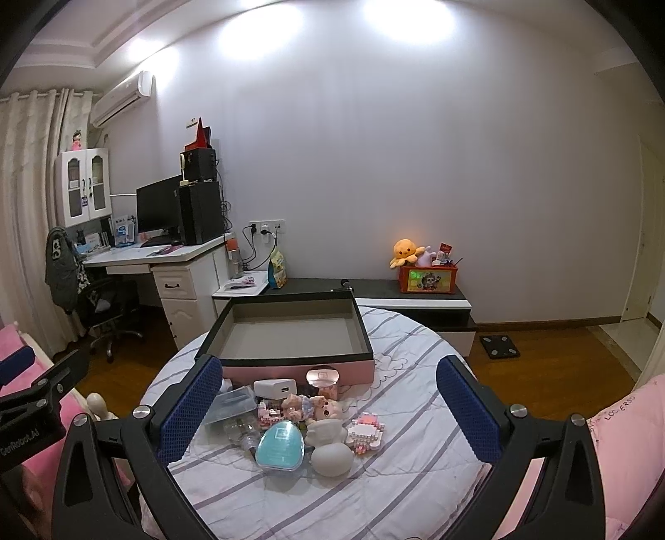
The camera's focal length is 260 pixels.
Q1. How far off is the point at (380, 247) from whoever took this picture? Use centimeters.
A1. 153 cm

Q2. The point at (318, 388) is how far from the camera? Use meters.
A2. 0.32 m

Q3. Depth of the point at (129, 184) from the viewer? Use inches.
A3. 64 in

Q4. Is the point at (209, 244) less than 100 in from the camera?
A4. Yes

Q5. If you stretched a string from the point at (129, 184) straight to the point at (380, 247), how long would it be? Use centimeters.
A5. 217 cm

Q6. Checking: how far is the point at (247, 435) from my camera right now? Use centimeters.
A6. 27 cm

